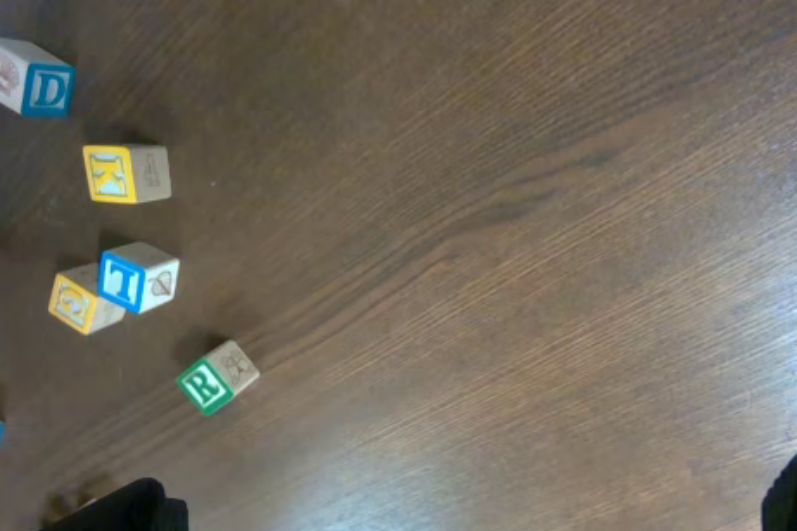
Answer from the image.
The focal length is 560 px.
Operator: If the yellow corner block @ x=108, y=158 gets towed away from the middle of the image, which side goes first, left or right?
Robot: left
Operator: If the image is revealed gradually from the bottom up, which of the cube @ x=222, y=374 or the yellow corner block @ x=108, y=158 appears last?
Robot: the yellow corner block
Operator: In photo terms, if a rope tied to the yellow corner block @ x=108, y=158 is pulled leftwards, does the yellow corner block @ x=108, y=158 move toward the centre or away from the centre?
Robot: away from the centre
